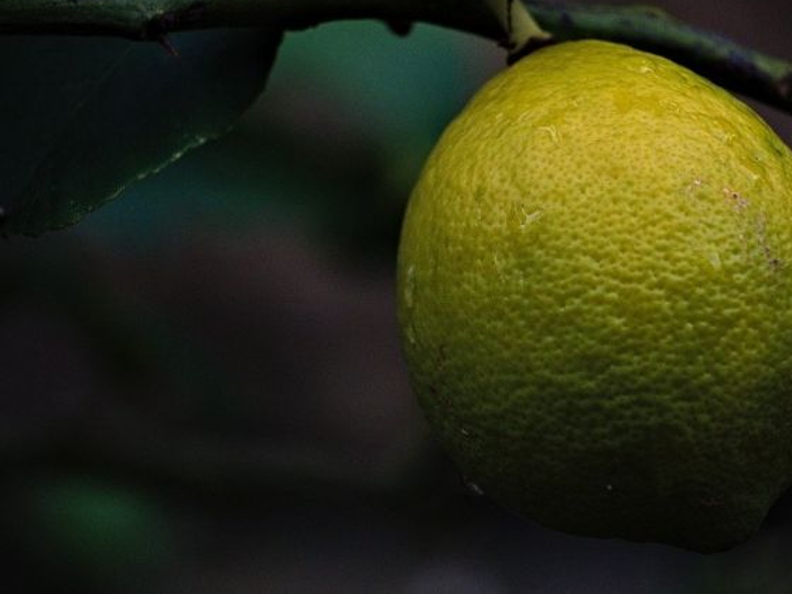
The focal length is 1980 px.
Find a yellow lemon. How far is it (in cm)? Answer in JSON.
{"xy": [622, 300], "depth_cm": 28.6}
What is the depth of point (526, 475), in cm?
29.5
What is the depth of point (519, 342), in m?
0.288
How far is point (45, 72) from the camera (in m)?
0.325
